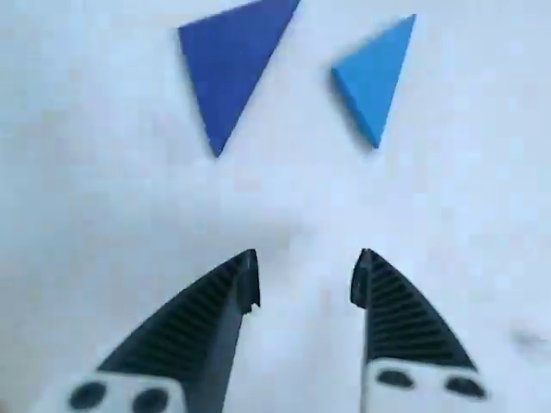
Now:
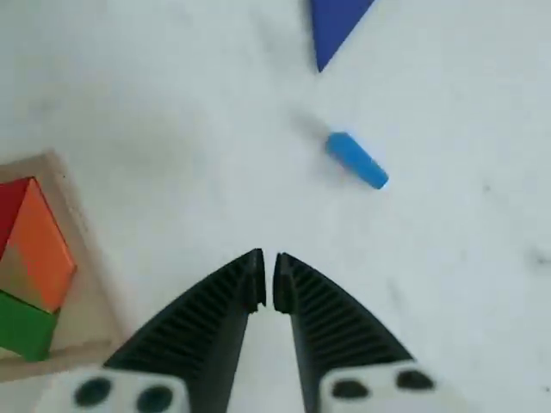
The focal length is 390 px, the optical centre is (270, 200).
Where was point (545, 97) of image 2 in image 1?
[485, 153]
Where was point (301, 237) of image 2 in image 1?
[245, 354]
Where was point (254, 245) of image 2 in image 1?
hidden
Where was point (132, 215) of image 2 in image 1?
[48, 355]
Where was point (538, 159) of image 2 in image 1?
[499, 223]
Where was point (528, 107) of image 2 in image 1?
[468, 168]
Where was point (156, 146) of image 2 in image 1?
[63, 273]
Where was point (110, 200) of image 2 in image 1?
[22, 341]
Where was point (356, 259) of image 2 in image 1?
[317, 372]
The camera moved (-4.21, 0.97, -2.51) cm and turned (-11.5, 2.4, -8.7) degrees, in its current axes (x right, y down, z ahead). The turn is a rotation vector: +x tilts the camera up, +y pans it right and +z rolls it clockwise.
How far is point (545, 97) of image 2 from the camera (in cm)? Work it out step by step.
Same point in image 1: (485, 153)
Lens distortion: small
Corrected for the turn = (485, 153) rotated by (11.5, -2.4, 8.7) degrees = (482, 106)
Shift in x = 482 - 545 = -63 px
Pixels from centre = 482 - 270 = 212 px
Depth = (focal length * move right - pixels from centre * move ahead) / shift = (390 * (-4.21) - 212 * (-2.51)) / (-63) = (-1641.9 - (-532.12)) / (-63) = -1109.78 / (-63) = 17.6 cm
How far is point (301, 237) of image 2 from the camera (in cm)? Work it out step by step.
Same point in image 1: (245, 354)
Lens distortion: small
Corrected for the turn = (245, 354) rotated by (11.5, -2.4, 8.7) degrees = (214, 263)
Shift in x = 214 - 301 = -87 px
Pixels from centre = 214 - 270 = -56 px
Depth = (focal length * move right - pixels from centre * move ahead) / shift = (390 * (-4.21) - (-56) * (-2.51)) / (-87) = (-1641.9 - 140.56) / (-87) = -1782.46 / (-87) = 20.5 cm
